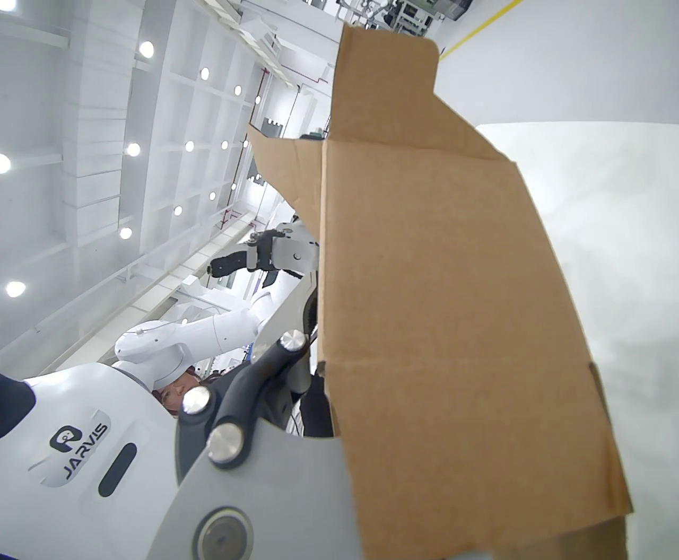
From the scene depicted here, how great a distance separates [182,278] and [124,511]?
20.488 ft

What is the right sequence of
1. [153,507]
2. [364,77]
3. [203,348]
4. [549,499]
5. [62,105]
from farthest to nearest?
[62,105], [203,348], [153,507], [364,77], [549,499]

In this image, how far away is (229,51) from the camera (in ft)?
16.86

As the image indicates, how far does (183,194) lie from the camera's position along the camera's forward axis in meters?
5.59

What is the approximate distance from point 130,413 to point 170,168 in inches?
232.57

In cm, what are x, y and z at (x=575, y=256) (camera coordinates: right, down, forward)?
(25.7, -0.6, 24.9)

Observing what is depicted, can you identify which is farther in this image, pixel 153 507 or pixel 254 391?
pixel 153 507

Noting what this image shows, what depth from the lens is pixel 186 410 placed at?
6.6 cm

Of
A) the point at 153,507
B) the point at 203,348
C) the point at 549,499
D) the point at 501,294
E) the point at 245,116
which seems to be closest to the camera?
the point at 549,499

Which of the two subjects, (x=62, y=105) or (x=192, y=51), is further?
(x=192, y=51)

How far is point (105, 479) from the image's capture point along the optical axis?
0.29 metres

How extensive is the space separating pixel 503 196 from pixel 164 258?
675.2 centimetres

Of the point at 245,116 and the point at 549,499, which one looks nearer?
the point at 549,499

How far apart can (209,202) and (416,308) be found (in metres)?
7.44

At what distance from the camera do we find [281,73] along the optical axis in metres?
6.15

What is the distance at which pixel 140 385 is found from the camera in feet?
1.40

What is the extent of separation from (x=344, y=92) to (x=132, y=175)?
585.6 centimetres

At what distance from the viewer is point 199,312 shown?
17.605 ft

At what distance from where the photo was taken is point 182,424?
6.4 centimetres

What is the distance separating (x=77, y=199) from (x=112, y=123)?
4.292 ft

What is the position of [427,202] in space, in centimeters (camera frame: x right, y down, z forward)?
(3.1, -2.0, 8.2)

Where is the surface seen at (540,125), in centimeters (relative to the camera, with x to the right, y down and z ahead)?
(31.8, -20.9, 36.0)

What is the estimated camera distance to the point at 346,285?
0.221 ft
